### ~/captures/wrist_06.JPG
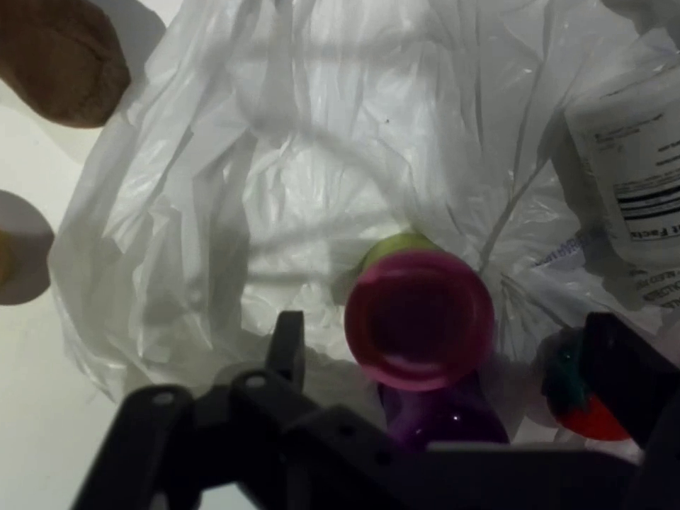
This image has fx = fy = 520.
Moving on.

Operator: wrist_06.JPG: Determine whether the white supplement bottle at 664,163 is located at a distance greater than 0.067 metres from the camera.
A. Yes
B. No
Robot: A. Yes
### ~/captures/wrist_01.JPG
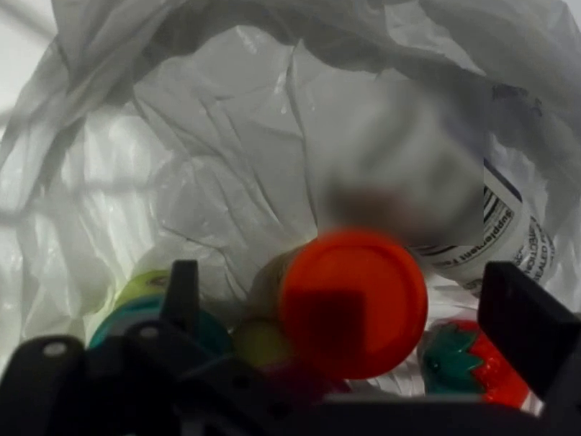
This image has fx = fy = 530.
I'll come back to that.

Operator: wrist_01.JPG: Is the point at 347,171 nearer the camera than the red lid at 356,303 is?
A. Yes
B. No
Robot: B. No
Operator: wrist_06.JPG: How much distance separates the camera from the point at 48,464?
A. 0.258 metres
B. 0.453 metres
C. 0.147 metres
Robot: A. 0.258 metres
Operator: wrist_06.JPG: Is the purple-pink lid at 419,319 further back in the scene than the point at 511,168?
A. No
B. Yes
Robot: A. No
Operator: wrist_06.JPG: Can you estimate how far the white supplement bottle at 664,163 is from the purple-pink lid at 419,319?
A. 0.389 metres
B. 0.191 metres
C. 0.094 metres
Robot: C. 0.094 metres
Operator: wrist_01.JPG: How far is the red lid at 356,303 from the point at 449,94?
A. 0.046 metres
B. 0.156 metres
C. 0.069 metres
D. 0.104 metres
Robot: D. 0.104 metres
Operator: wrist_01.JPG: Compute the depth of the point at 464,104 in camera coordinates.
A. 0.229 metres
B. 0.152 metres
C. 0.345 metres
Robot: A. 0.229 metres
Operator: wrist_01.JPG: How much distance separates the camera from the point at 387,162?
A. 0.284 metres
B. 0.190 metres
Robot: B. 0.190 metres
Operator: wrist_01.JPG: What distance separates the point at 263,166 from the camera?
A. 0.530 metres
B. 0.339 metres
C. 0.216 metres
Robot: C. 0.216 metres
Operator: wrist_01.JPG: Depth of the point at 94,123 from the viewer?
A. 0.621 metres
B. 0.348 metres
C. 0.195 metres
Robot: C. 0.195 metres
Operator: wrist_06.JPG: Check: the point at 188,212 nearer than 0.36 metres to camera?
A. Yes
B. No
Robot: A. Yes
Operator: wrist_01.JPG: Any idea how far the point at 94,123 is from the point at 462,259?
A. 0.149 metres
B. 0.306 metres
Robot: A. 0.149 metres
